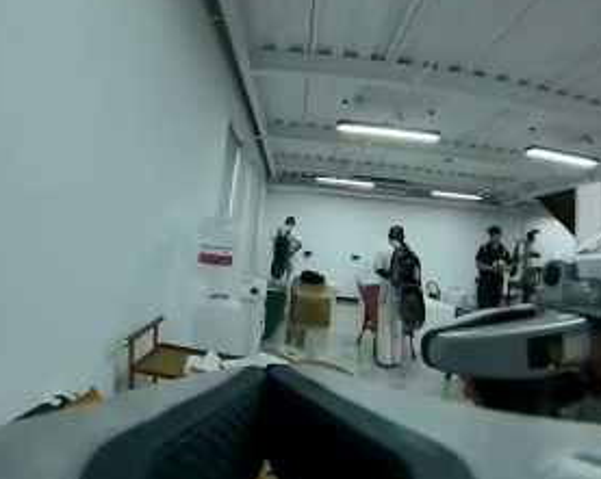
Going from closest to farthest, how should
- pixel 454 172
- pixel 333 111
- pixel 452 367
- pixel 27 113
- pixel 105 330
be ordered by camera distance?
pixel 452 367 → pixel 27 113 → pixel 105 330 → pixel 333 111 → pixel 454 172

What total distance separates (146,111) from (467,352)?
57.75 inches

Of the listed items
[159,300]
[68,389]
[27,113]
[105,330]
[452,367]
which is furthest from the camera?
[159,300]

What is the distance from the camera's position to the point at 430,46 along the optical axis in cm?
225.1

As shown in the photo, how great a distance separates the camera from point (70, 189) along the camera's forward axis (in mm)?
848

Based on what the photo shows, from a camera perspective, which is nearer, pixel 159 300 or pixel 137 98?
pixel 137 98

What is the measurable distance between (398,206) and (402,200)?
4.19 inches

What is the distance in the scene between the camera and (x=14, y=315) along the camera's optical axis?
657mm

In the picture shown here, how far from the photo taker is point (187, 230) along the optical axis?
202.2 centimetres

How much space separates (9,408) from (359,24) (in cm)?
277.0

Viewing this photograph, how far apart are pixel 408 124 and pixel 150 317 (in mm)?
3502

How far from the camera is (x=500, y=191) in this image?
420.9 centimetres

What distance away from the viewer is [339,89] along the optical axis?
307.9cm

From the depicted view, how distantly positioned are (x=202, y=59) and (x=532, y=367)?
2244mm

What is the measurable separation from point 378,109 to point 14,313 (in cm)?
363.1

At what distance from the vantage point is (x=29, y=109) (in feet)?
2.054

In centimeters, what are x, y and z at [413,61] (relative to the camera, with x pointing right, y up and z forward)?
(97.5, 147.3, 248.4)

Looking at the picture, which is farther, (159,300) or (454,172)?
(454,172)

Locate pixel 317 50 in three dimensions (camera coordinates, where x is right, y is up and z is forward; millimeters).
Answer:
(170, 1568, 2484)

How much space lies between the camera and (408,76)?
2.520 m

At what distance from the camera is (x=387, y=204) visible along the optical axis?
14.020 feet

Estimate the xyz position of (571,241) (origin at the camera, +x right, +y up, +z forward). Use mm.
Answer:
(4170, -99, 4372)

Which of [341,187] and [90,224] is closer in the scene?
[90,224]
